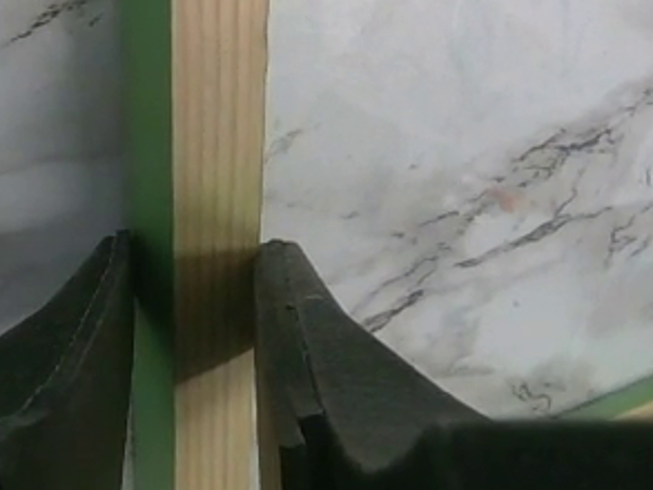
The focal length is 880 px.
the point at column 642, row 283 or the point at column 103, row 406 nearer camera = point at column 103, row 406
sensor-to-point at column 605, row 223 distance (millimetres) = 226
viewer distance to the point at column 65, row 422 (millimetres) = 81
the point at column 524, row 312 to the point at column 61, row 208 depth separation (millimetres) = 83
